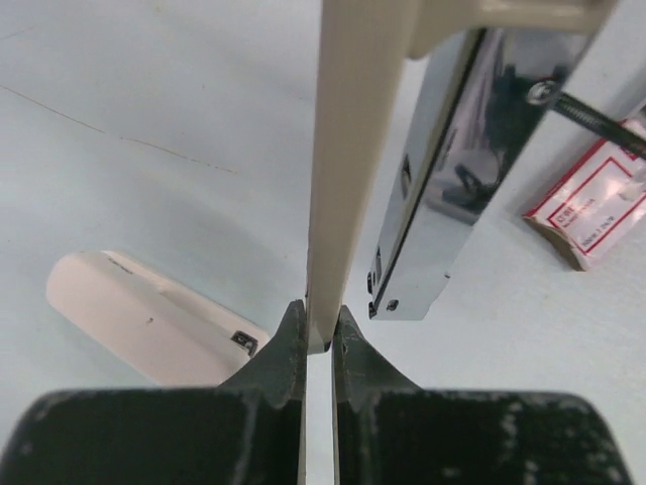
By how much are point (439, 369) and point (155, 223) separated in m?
0.170

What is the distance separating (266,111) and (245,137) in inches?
0.69

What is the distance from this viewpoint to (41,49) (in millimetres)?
207

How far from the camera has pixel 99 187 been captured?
21.1 cm

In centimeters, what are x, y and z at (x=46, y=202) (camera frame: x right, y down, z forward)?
(-15.2, -2.3, 21.3)

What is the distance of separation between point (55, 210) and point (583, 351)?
0.293 m

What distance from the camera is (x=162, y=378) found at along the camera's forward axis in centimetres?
16.4

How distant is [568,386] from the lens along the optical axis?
0.678 ft

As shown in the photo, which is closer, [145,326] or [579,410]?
[579,410]

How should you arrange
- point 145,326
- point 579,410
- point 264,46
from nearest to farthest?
1. point 579,410
2. point 145,326
3. point 264,46

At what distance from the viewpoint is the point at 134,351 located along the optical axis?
167 mm

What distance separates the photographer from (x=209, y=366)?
160mm

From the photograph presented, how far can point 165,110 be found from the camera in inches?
8.13

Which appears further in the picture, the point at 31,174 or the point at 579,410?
the point at 31,174

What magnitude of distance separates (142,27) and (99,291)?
0.138 metres

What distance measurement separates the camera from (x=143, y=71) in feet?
0.675

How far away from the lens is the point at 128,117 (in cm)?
20.8

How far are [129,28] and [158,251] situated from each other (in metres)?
0.117

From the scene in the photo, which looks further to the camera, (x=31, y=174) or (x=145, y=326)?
(x=31, y=174)

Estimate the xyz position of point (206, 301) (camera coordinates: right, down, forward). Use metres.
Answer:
(-0.064, 0.030, 0.210)

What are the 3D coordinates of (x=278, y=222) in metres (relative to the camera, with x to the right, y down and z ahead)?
(-0.025, -0.012, 0.208)

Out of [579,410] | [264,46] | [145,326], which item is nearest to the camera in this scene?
[579,410]

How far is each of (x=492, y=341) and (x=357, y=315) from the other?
0.237 ft
